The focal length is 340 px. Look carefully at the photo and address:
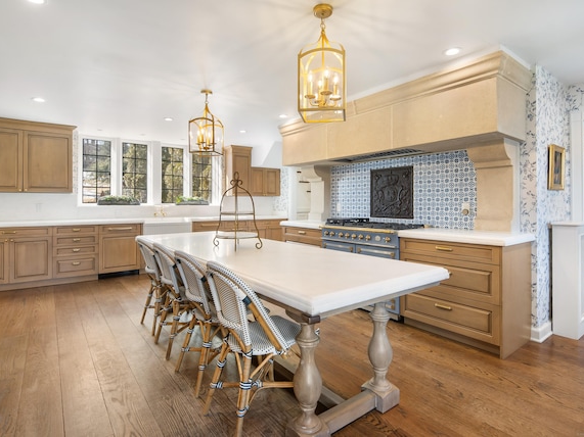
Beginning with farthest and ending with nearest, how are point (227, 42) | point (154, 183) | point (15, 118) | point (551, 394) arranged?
point (154, 183)
point (15, 118)
point (227, 42)
point (551, 394)

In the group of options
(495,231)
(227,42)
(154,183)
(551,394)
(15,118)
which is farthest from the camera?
(154,183)

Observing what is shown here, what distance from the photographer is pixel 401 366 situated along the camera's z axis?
240cm

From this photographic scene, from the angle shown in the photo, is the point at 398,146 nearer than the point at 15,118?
Yes

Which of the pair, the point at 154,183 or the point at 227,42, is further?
the point at 154,183

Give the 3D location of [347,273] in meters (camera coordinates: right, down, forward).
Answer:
(0.27, 0.27, 1.67)

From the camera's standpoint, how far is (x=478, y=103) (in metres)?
2.71

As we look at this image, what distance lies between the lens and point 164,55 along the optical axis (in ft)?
8.85

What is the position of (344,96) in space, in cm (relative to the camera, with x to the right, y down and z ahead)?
(29, -69, 192)

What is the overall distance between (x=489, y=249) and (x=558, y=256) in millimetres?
950

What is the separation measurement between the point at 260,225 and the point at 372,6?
489 centimetres

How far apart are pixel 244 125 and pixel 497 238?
3648 mm

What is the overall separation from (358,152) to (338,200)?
1198 millimetres

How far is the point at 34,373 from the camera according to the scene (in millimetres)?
2257

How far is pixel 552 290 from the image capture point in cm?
308

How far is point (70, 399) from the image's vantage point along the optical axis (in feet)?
6.40

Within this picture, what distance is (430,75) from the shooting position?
9.83 feet

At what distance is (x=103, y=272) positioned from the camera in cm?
506

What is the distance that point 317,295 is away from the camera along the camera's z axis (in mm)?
1272

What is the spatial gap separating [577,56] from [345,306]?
2.98m

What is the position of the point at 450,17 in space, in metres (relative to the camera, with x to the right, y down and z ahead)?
(1.01, -1.28, 2.19)

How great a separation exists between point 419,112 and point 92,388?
10.8 ft

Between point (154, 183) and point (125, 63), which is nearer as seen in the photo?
point (125, 63)
